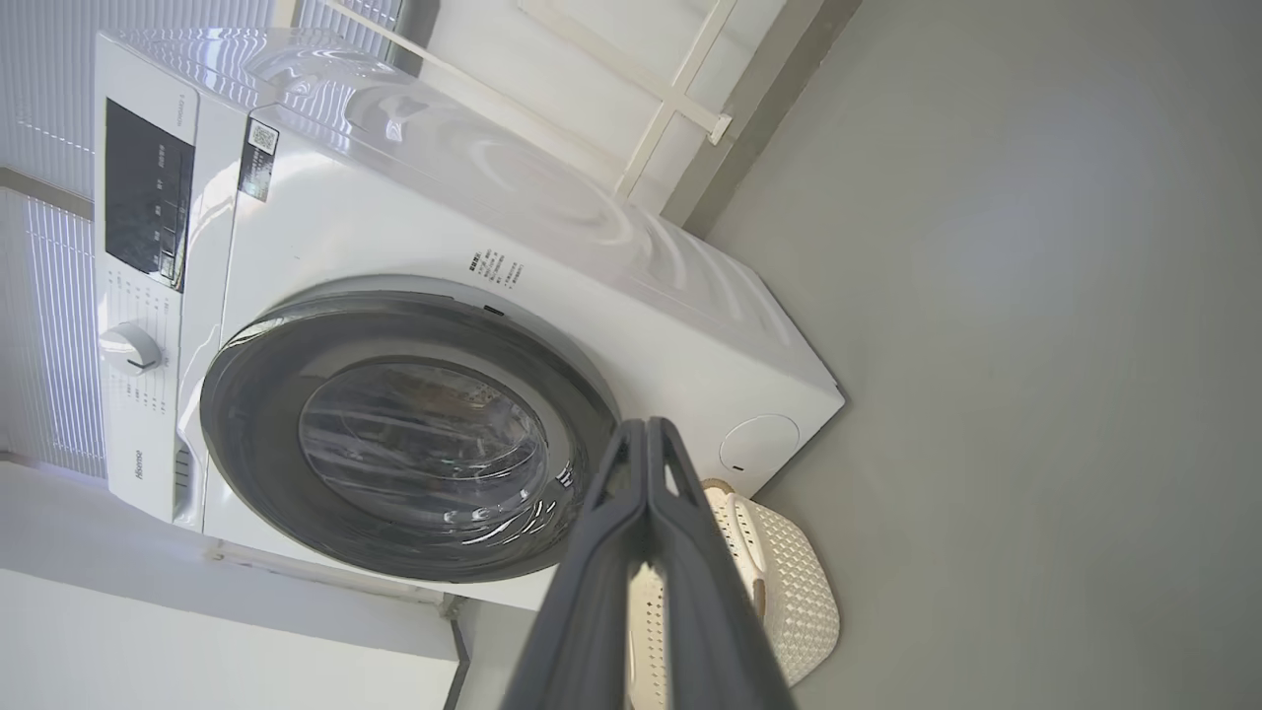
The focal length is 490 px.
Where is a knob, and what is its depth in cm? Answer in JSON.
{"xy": [127, 349], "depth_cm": 42.5}
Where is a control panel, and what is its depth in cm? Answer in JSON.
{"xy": [142, 208], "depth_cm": 37.8}
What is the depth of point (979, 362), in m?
0.477
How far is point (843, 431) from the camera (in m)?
0.606
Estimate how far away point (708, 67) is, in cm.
108.7
